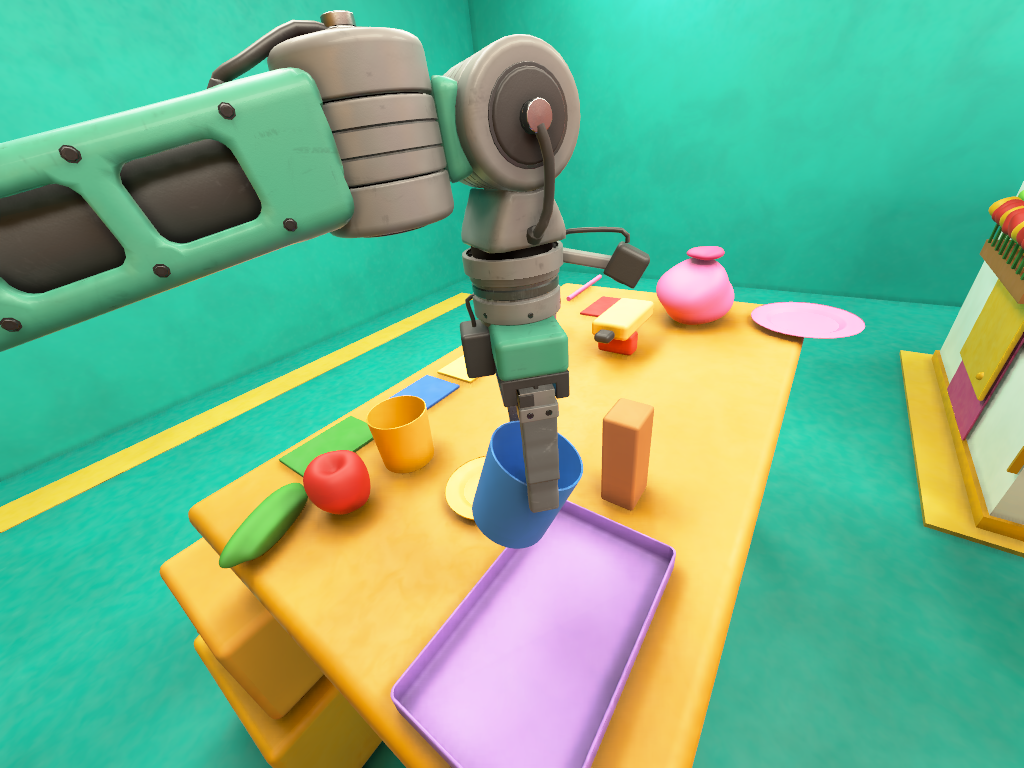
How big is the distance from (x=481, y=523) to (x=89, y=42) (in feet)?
10.507

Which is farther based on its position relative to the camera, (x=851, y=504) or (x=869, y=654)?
(x=851, y=504)

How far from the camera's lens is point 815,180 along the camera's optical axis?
9.493ft

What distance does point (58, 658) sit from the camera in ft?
4.164

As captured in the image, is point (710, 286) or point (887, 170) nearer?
point (710, 286)

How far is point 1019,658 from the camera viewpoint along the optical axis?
3.372ft

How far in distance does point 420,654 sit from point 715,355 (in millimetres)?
848

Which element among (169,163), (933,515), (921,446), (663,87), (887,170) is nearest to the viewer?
(169,163)

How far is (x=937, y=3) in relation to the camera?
88.78 inches

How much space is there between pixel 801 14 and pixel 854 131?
0.809m

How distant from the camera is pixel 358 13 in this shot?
117.44 inches

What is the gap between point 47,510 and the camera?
1875 mm

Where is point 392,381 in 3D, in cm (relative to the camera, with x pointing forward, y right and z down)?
(263.2, -78.0, -1.6)

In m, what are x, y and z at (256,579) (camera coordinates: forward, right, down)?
(0.544, -0.345, 0.264)

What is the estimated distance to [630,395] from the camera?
83.2cm

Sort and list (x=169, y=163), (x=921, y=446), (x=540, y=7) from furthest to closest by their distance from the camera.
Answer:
(x=540, y=7) → (x=921, y=446) → (x=169, y=163)

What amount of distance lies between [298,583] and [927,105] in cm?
390.9

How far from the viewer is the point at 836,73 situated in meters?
2.597

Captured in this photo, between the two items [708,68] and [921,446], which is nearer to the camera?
[921,446]

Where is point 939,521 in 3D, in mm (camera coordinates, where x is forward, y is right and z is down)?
(1361, 1444, 464)

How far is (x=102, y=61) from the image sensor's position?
2.051m

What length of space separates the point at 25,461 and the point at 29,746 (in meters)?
1.794

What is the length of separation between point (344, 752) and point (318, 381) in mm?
2229
